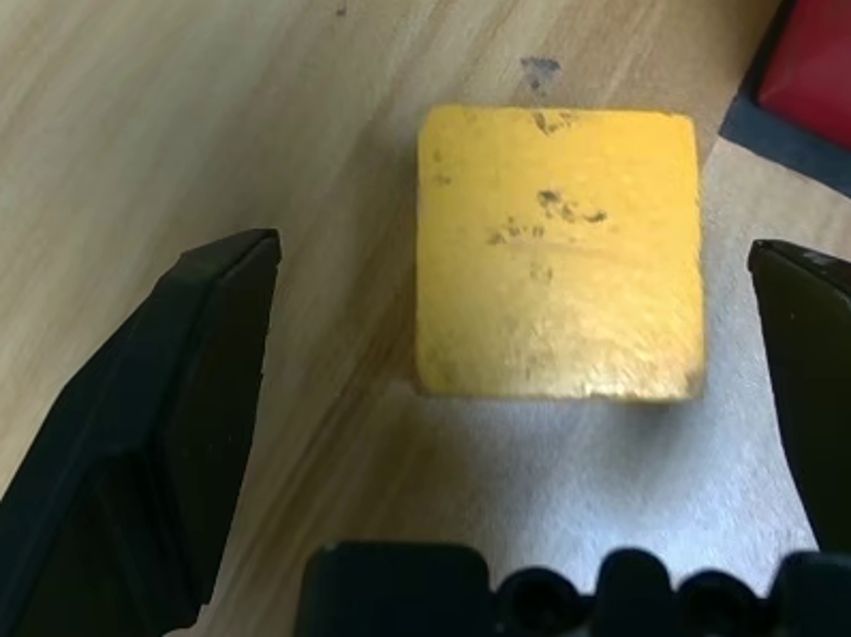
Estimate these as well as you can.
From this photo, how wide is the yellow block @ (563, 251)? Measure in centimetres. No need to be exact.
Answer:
4
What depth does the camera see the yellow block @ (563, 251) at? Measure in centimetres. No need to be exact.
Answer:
11
